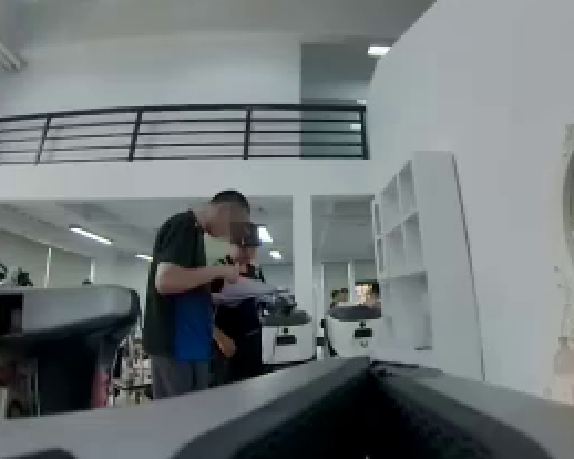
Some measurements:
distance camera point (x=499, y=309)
128.9 centimeters
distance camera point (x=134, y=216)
473.8 centimeters
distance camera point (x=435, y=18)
176.3 centimeters
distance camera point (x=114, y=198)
403.5 centimeters
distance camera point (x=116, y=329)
23.3 centimeters
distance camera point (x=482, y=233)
142.0 centimeters
